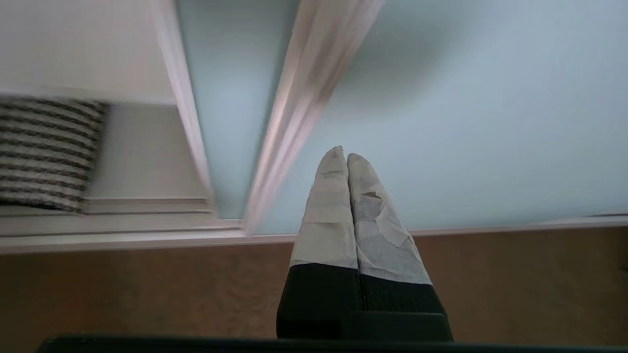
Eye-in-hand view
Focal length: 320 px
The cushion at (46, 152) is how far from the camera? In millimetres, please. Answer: about 571 mm
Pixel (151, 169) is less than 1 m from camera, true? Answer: yes
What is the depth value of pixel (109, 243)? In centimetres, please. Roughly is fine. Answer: about 67 cm
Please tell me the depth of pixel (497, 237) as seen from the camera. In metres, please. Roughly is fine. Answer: about 1.00 m
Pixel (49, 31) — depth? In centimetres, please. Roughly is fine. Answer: about 30 cm
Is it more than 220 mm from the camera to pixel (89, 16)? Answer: yes
